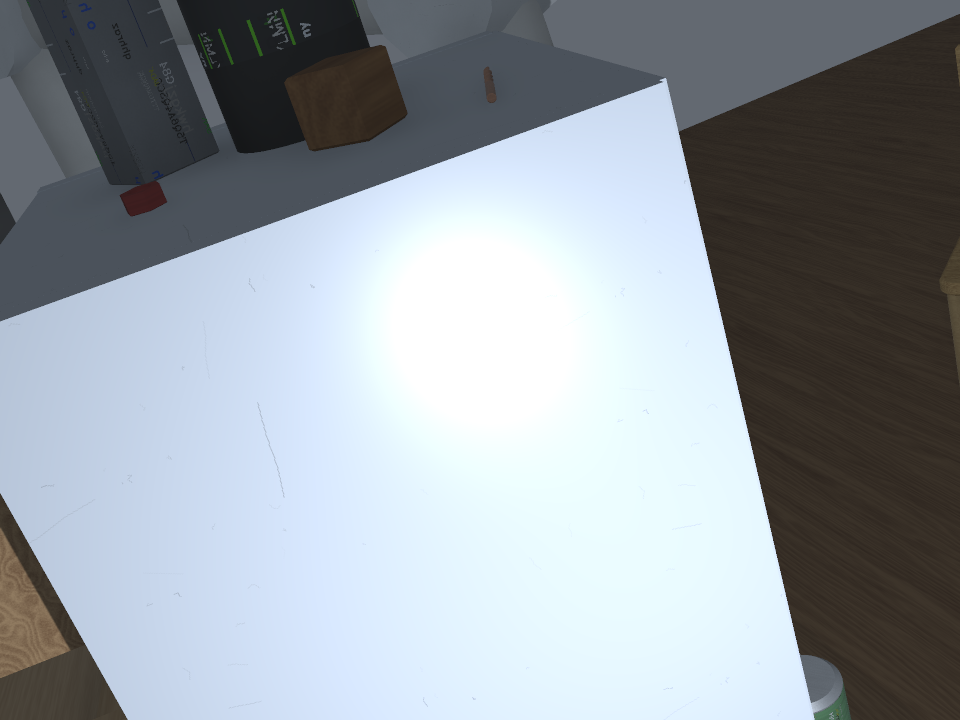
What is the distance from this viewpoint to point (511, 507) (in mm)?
426

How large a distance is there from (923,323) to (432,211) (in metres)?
3.033

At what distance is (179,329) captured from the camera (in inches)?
14.69

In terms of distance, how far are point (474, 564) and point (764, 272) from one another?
3505 mm

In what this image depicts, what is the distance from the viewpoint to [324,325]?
38.4 cm

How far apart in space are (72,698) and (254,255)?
0.343 meters

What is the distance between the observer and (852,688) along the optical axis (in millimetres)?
2005

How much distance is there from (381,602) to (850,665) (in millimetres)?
1848

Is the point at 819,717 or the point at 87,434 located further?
the point at 819,717

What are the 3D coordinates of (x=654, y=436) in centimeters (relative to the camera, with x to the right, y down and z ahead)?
(6.8, 3.0, 42.9)

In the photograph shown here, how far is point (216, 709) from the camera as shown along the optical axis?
1.402ft

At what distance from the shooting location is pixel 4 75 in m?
0.888

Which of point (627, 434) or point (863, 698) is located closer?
point (627, 434)

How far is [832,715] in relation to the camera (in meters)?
0.681

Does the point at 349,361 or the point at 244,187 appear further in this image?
the point at 244,187

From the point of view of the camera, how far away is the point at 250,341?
0.380 m

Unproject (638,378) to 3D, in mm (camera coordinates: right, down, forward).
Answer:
(60, 7, 419)
